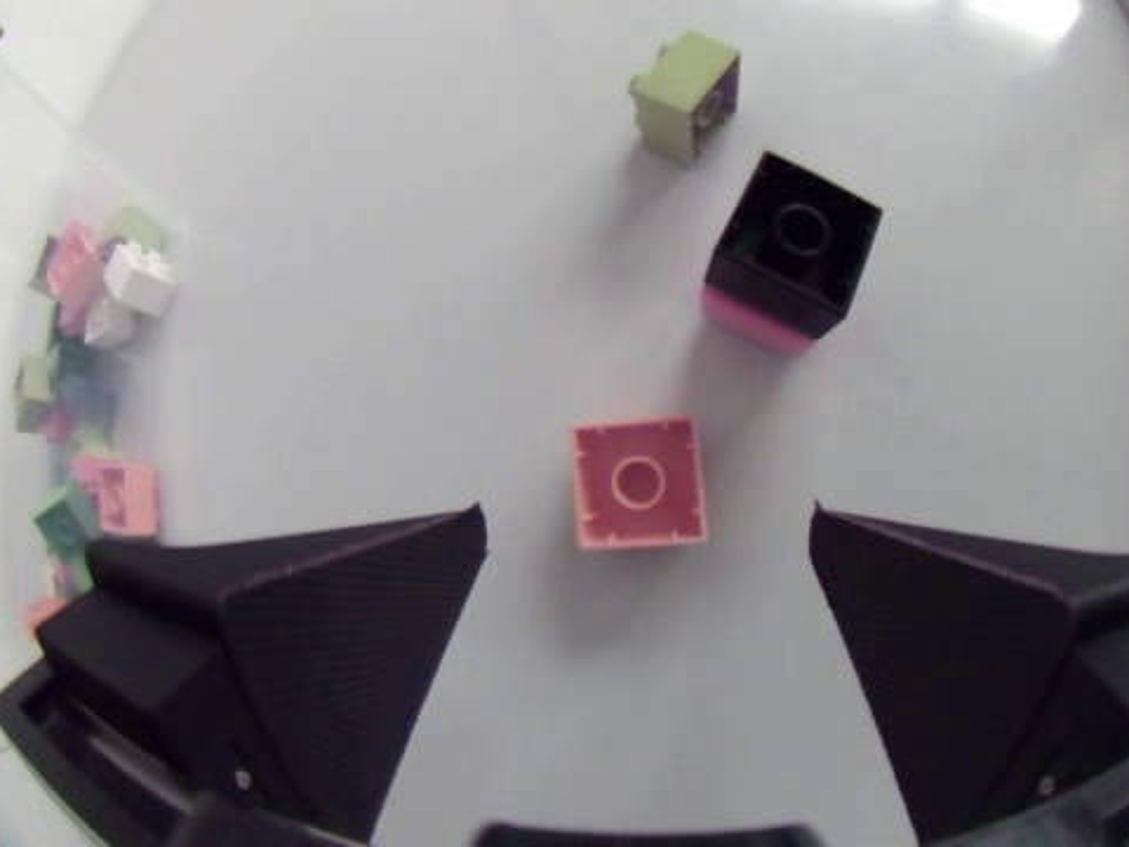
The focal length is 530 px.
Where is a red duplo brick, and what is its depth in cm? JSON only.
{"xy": [640, 485], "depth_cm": 13.2}
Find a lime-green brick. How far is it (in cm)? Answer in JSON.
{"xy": [687, 95], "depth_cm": 13.5}
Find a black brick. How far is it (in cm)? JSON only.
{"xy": [791, 245], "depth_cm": 11.1}
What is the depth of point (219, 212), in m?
0.188
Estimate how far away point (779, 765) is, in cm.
13.3
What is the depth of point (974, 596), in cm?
5.1
